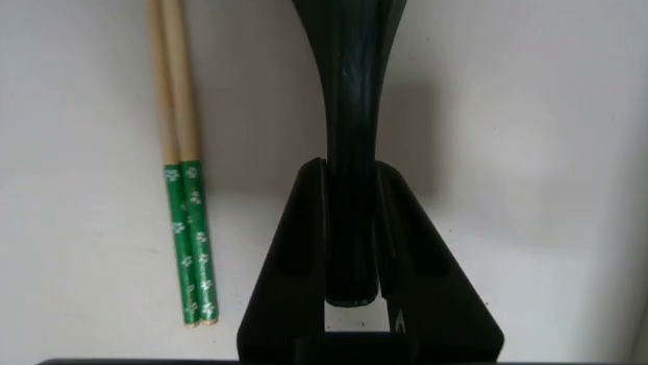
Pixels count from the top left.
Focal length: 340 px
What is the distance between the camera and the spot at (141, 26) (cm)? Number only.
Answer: 13.5
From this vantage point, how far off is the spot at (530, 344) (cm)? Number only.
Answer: 17.6
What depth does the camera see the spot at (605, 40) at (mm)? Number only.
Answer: 142
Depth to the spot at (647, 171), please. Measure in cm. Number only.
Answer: 15.1
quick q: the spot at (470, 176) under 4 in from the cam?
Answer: nope
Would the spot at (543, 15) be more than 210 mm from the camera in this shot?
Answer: nope
